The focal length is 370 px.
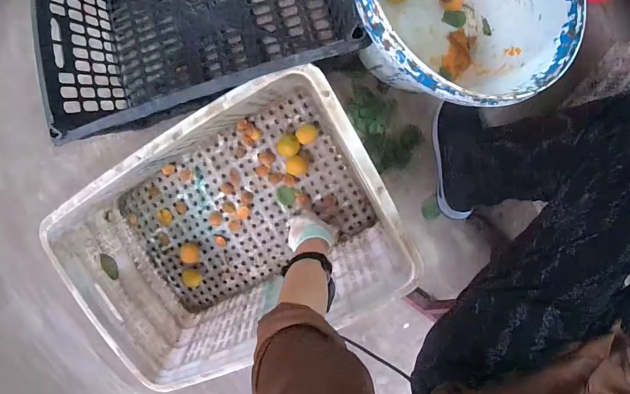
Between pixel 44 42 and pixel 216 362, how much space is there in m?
0.580

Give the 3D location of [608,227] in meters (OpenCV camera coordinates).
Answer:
(0.296, 0.042, 0.282)

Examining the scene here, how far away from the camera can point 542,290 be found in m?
0.329

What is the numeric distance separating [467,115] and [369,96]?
0.642 feet

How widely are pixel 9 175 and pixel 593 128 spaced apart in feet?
3.828

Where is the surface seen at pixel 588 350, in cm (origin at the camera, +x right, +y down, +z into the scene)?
(30.6, 18.9, 30.2)

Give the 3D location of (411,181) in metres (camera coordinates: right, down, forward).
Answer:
(0.198, -0.029, 0.730)

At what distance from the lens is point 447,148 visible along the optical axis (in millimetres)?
655

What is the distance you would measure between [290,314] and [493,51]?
0.558 m

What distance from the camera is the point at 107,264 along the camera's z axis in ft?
1.952

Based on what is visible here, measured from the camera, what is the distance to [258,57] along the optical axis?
662 millimetres

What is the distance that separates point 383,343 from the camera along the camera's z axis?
83.7cm

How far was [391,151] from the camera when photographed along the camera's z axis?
2.335ft

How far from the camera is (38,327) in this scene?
820 mm

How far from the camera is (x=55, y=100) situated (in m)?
0.444

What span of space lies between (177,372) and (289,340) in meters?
0.354

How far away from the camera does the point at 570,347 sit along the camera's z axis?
0.313 metres
